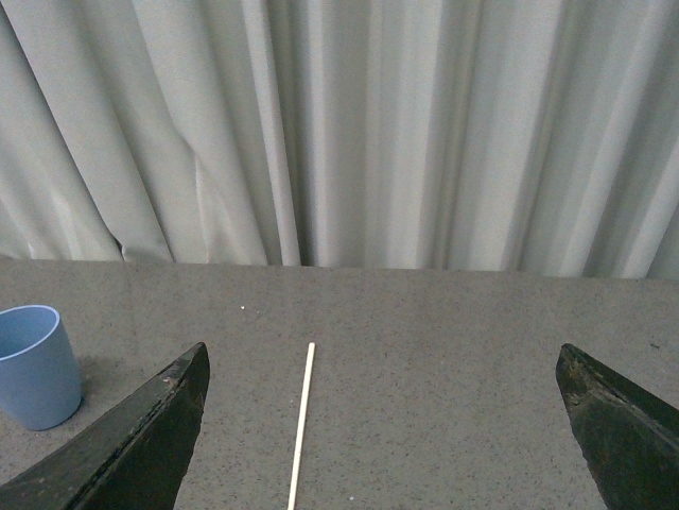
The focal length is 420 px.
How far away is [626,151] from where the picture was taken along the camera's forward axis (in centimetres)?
57.6

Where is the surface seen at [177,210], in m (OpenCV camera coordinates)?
(-0.257, -0.078, 0.666)

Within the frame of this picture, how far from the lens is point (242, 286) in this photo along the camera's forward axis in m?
0.629

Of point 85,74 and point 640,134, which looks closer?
point 85,74

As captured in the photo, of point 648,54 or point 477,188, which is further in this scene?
point 477,188

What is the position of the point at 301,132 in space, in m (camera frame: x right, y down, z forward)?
(-0.054, -0.179, 0.593)

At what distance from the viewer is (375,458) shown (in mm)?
385

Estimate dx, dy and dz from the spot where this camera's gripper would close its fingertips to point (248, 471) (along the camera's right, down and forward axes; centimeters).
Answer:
(-8.9, 16.6, 27.5)

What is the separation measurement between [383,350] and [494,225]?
0.898 feet

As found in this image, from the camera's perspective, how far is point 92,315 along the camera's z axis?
572 millimetres

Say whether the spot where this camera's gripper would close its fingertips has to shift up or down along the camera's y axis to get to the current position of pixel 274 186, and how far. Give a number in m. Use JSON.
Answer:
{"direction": "up", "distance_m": 0.128}

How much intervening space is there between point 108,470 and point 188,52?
1.772 feet

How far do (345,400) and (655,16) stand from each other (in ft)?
1.808

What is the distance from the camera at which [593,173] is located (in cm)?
58.0

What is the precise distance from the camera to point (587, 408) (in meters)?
0.088

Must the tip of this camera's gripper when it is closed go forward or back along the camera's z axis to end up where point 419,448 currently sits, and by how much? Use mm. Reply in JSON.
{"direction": "forward", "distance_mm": 293}

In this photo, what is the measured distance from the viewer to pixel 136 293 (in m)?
0.614

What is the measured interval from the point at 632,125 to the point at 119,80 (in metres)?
0.683

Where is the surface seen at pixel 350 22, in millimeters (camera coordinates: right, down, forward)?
(13, -294, 520)

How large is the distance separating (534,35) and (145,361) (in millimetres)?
601

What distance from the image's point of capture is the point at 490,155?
0.599 metres

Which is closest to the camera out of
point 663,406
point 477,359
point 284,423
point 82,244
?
point 663,406

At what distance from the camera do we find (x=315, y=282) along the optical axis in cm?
64.0

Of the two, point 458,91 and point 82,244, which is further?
point 82,244

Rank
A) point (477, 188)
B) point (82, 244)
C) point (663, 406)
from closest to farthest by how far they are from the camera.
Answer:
point (663, 406) < point (477, 188) < point (82, 244)

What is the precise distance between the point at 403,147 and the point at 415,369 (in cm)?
30.2

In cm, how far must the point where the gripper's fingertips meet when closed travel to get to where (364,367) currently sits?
39.6
